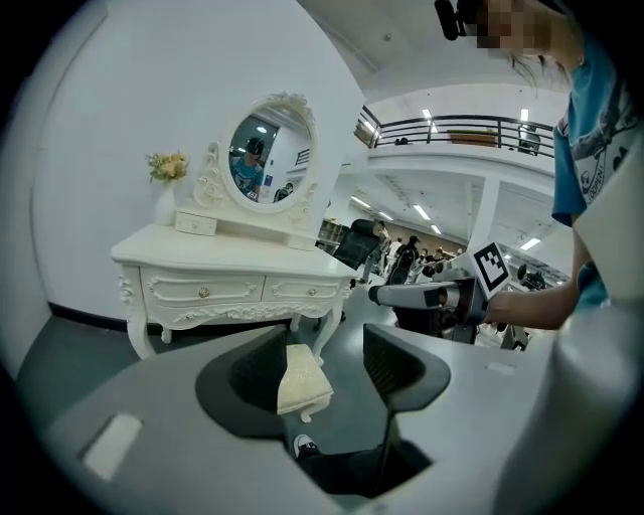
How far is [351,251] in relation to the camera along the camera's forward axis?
1.591 meters

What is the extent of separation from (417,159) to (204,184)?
296.0 centimetres

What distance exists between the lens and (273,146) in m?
0.700

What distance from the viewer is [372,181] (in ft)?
12.054

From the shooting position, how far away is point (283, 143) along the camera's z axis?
0.720m

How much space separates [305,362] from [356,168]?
3.715 meters

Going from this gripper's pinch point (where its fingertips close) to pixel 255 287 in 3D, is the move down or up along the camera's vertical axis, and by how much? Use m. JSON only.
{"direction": "down", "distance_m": 0.059}

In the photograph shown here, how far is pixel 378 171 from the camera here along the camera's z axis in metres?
2.883

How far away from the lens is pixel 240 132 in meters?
0.575

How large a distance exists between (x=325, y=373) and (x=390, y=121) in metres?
4.608

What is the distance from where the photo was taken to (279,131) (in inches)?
26.69

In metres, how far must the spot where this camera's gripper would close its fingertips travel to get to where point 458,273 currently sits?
0.190

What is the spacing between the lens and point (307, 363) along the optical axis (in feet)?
1.791

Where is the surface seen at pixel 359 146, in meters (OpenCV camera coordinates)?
(0.741, -2.278, 2.735)

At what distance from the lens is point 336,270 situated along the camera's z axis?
724 millimetres

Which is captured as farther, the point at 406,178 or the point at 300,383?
the point at 406,178

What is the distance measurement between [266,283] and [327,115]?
1019mm

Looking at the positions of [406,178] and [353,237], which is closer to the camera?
[353,237]

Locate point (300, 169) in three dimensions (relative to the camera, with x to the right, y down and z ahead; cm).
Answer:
(-14.2, -51.4, 83.4)

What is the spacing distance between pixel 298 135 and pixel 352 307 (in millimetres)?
2048

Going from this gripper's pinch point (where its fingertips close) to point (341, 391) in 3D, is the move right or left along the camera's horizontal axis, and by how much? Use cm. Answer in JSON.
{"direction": "right", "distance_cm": 10.8}

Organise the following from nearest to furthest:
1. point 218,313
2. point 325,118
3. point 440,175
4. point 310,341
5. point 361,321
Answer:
point 218,313 → point 325,118 → point 310,341 → point 361,321 → point 440,175

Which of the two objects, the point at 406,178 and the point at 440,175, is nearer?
the point at 440,175

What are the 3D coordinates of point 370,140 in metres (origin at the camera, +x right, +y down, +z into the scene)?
(1.039, -2.569, 2.840)

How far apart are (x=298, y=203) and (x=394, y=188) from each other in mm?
3829

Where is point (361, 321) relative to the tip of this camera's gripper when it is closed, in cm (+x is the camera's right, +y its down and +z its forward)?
(46.4, 78.2, 168.4)

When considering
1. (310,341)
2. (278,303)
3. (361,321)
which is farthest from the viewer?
(361,321)
